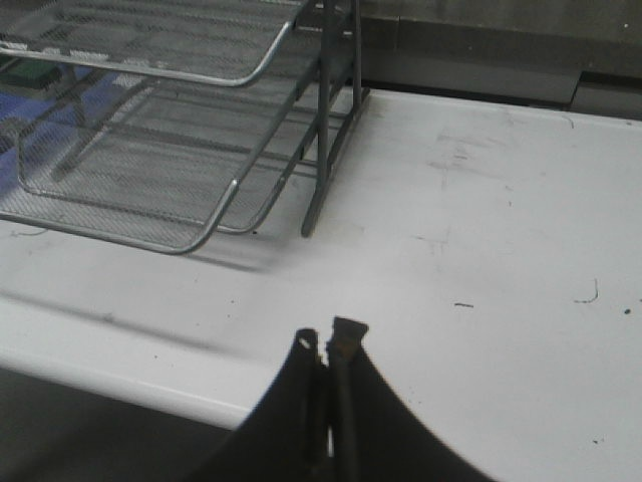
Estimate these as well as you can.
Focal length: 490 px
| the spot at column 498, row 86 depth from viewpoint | 24.8 inches |
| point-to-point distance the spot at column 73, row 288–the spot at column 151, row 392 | 5.0 inches |
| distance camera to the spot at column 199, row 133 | 22.3 inches |
